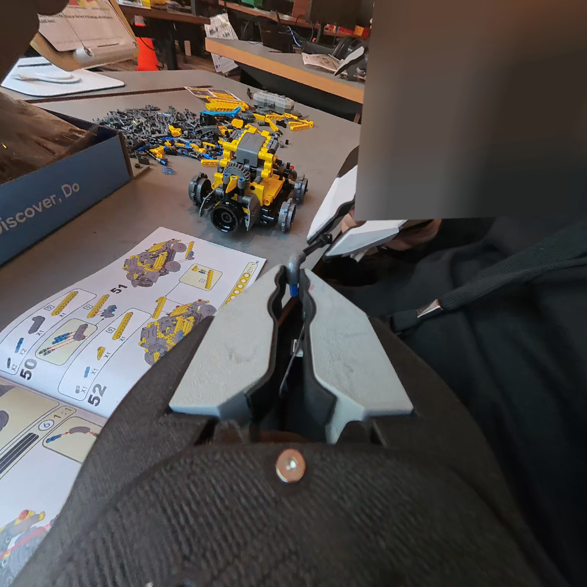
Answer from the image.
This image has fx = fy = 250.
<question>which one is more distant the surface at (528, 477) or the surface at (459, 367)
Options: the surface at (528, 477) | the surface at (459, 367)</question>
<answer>the surface at (459, 367)</answer>
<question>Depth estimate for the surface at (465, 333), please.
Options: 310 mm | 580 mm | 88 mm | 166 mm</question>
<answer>166 mm</answer>
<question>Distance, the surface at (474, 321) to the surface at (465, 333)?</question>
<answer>12 mm</answer>
